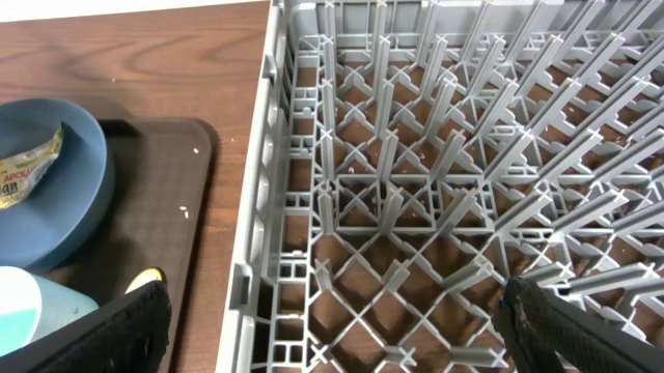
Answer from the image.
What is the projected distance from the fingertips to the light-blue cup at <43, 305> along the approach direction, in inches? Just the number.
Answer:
4.0
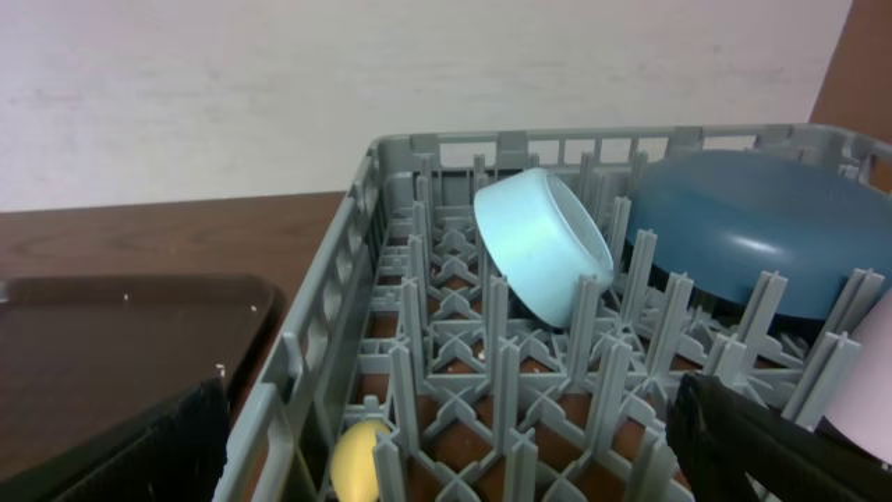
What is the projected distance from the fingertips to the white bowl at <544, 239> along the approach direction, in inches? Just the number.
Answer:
7.4
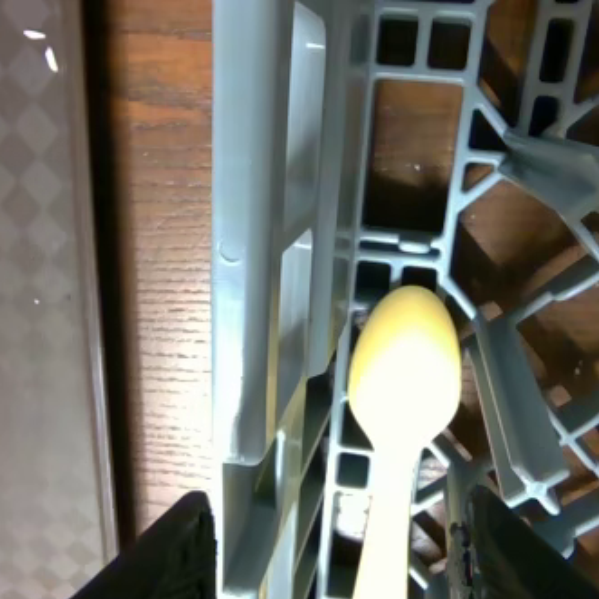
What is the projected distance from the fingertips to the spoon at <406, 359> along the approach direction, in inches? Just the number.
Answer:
3.1
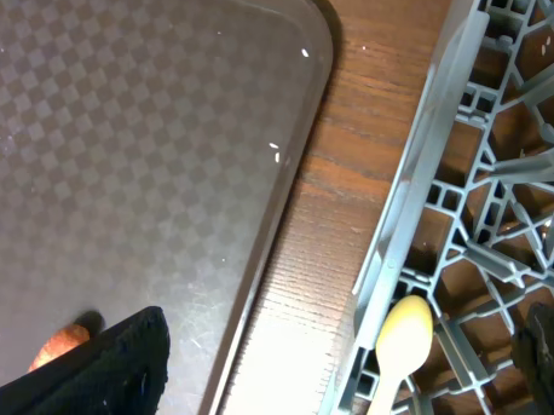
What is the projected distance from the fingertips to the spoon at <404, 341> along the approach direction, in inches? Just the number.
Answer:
4.4
